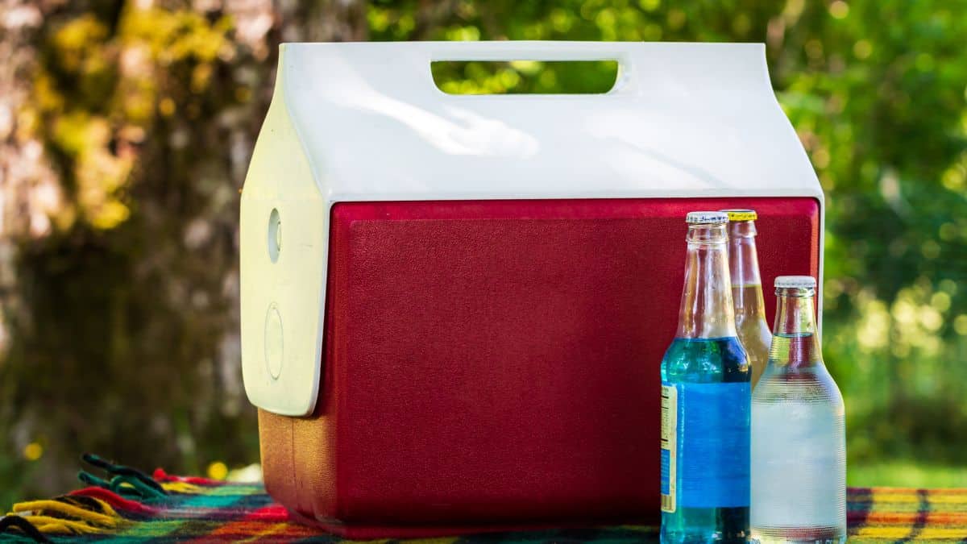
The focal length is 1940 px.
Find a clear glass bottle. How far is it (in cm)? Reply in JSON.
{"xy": [798, 431], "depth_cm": 130.2}
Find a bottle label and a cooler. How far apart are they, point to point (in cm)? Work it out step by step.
Bottle label: pixel (668, 446), depth ≈ 131.8 cm
Cooler: pixel (492, 274), depth ≈ 138.8 cm
Offset in the image plane ≈ 16.7 cm
Depth offset = 138.8 − 131.8 = 7.0 cm
Straight-line distance = √(offset in the image plane² + depth offset²) = √(16.7² + 7.0²) = 18.1 cm
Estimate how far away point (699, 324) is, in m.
1.32
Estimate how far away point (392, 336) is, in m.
1.37
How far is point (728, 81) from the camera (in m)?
1.50
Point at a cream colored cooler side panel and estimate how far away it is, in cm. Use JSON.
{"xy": [280, 267], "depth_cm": 144.3}
